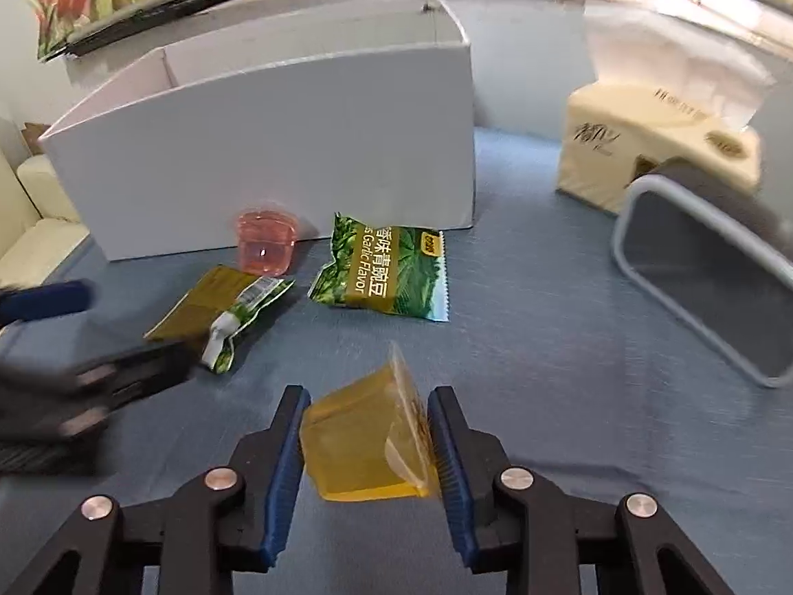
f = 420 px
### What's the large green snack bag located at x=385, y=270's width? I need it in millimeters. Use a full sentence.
The real-world width of the large green snack bag located at x=385, y=270 is close to 65 mm.

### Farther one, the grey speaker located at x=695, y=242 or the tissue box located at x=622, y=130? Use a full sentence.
Between the tissue box located at x=622, y=130 and the grey speaker located at x=695, y=242, the one that lies farther from the camera is the tissue box.

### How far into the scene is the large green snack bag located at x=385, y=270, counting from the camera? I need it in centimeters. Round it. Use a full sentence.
From where the picture was taken, the large green snack bag located at x=385, y=270 is about 23 cm away.

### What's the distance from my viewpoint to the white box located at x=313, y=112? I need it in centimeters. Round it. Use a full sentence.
Relative to the camera, the white box located at x=313, y=112 sits at a depth of 21 cm.

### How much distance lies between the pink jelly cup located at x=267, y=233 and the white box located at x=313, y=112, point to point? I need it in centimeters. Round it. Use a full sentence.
The straight-line distance between the pink jelly cup located at x=267, y=233 and the white box located at x=313, y=112 is 8 cm.

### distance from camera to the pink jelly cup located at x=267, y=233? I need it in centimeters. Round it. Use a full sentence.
Relative to the camera, the pink jelly cup located at x=267, y=233 sits at a depth of 25 cm.

